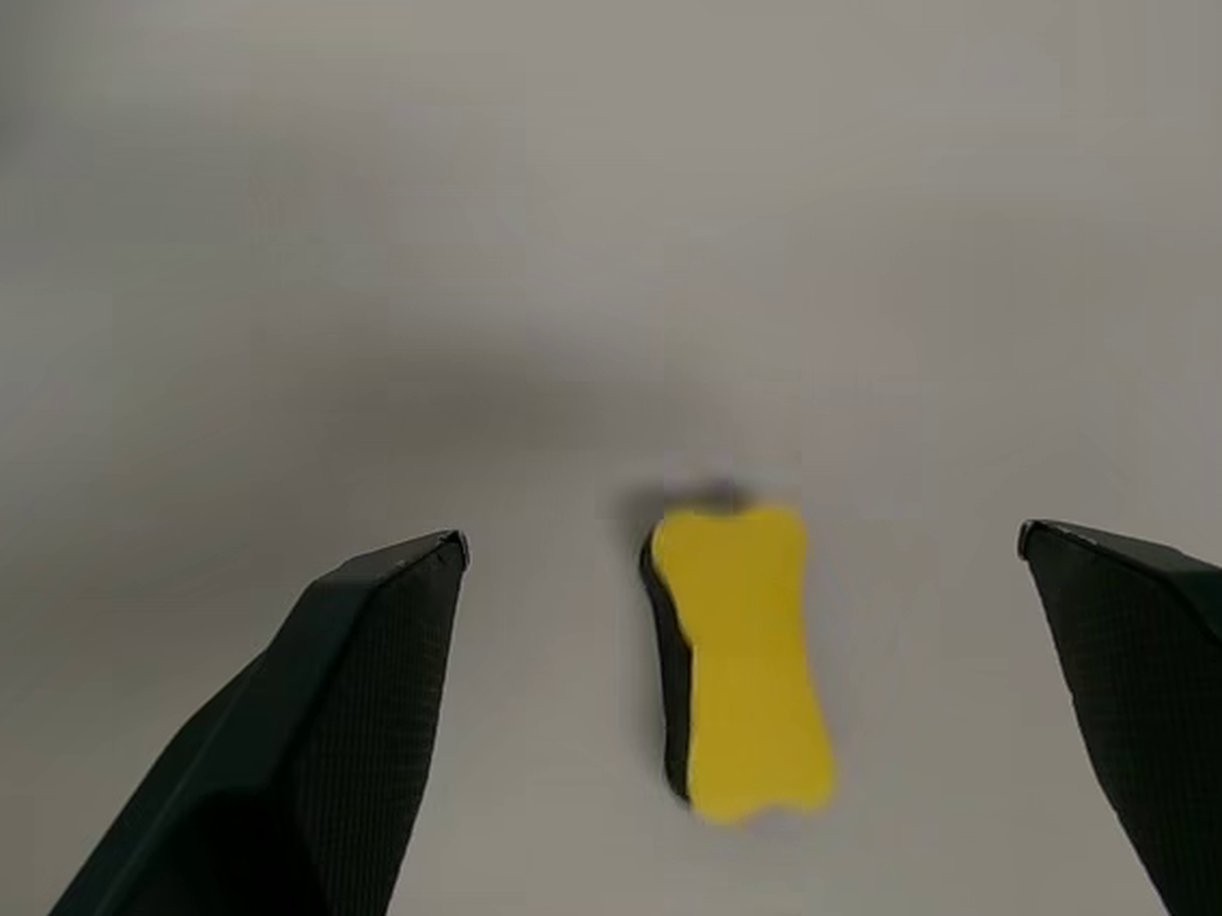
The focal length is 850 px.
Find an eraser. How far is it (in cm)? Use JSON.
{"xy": [742, 660], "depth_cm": 18.8}
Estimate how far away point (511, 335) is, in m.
0.209
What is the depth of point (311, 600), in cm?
7.4
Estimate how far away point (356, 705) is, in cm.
6.9
